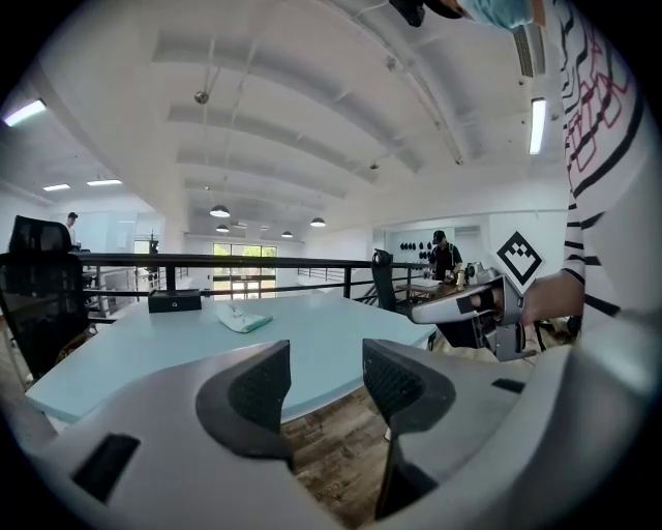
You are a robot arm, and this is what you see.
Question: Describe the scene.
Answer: A bright, white-walled workspace with hanging lamps is seen through a wide-angle lens, with a pale blue table in front holding a black box and a white and light green packet. A person at the right edge is holding a grey device, and other people are in the background beyond a black railing. An office chair stands to the left of the table.

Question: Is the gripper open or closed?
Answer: The gripper at the bottom of the view is open.

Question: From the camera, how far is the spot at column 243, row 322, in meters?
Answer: Somewhere near 0.49 m.

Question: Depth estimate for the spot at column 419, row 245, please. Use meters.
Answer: I'd estimate 5.59 m.

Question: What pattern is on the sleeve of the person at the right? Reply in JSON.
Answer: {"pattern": "stripes", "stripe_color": "black", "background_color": "white"}

